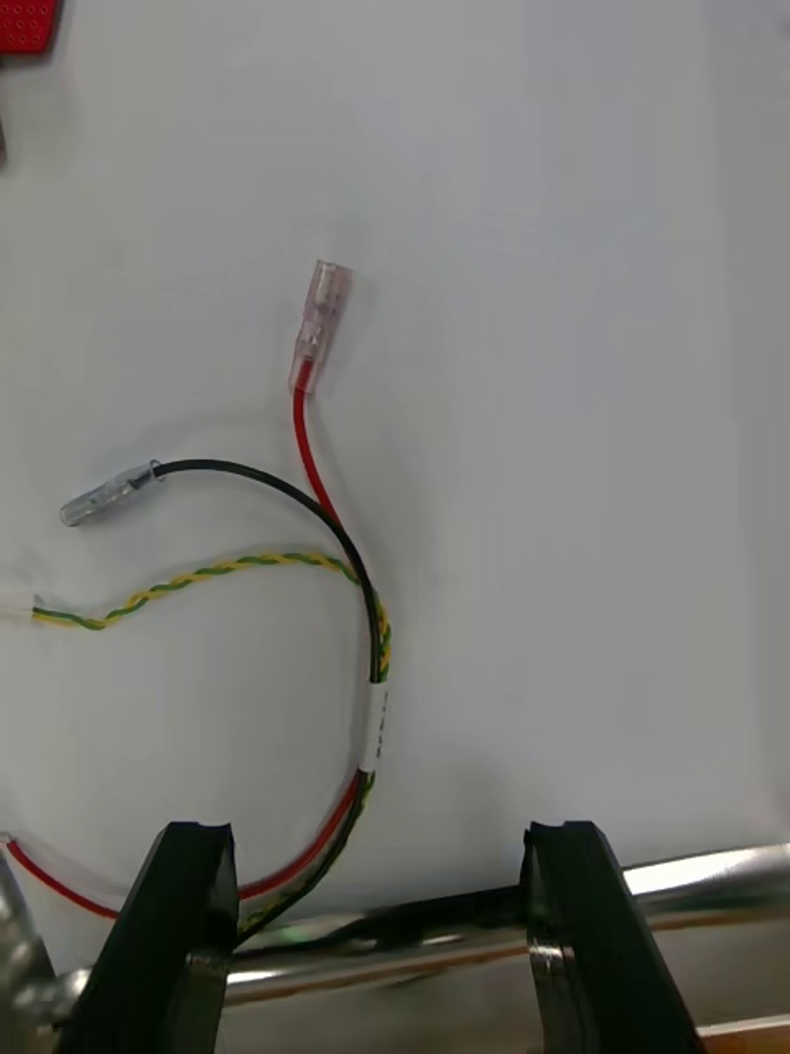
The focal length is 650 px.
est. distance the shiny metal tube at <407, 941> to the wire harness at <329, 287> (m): 0.155
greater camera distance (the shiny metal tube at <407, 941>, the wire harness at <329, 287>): shiny metal tube
